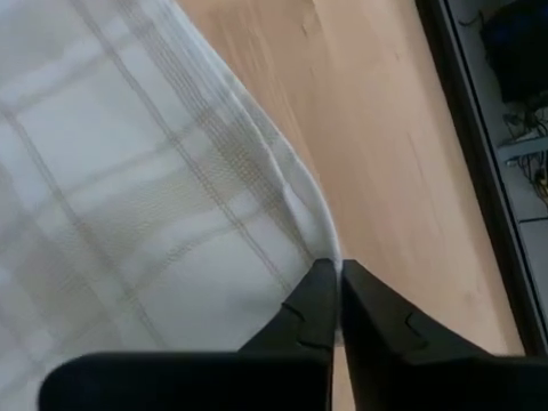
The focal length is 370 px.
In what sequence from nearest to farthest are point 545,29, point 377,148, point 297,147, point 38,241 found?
point 38,241, point 297,147, point 377,148, point 545,29

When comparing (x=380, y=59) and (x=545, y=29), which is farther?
(x=545, y=29)

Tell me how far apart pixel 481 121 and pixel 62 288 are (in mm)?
312

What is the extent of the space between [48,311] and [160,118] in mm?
89

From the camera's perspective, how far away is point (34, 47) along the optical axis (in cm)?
15.3

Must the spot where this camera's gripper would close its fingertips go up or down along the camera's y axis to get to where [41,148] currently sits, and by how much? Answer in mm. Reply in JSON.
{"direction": "up", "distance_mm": 41}

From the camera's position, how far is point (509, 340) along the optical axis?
1.037ft

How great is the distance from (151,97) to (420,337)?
15.1 centimetres

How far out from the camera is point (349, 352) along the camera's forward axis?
3.37 inches

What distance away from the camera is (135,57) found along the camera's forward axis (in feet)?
0.549

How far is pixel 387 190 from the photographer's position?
253 millimetres

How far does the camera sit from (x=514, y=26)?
181.3 cm

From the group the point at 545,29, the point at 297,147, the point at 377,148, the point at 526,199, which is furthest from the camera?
the point at 526,199

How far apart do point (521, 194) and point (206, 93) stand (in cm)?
229.4

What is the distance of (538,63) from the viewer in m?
1.785

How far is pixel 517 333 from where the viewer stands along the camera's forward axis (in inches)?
12.76

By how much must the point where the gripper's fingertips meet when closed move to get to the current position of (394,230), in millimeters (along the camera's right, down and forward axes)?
(65, -2, 144)

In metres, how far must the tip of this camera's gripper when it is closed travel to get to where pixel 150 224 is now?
0.088

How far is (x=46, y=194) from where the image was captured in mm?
147

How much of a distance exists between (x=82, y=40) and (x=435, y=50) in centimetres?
26.0

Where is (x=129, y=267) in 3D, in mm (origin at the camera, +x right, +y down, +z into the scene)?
(-58, 25, 155)

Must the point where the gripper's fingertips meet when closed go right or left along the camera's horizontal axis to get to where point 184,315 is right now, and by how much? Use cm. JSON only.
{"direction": "left", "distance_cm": 5.7}

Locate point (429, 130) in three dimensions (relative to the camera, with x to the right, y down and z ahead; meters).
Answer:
(0.124, -0.060, 0.285)

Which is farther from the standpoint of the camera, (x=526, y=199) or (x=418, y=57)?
(x=526, y=199)

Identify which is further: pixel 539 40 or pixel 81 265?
pixel 539 40

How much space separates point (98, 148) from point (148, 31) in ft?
0.191

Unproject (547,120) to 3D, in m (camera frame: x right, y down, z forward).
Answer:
(1.550, -0.483, 1.969)
